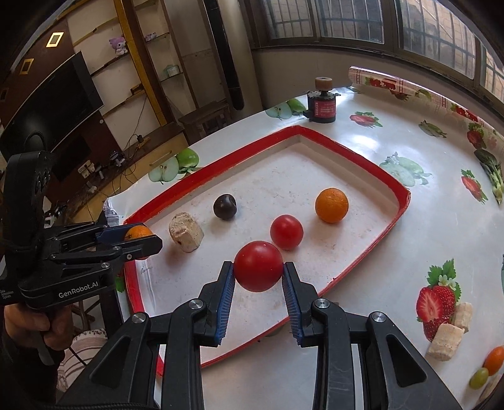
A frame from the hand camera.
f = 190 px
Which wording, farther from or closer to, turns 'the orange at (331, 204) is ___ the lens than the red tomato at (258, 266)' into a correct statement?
Farther from.
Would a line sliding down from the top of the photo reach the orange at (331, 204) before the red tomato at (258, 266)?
Yes.
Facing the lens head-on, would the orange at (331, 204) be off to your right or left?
Left.
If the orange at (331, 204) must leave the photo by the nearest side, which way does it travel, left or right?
Right.
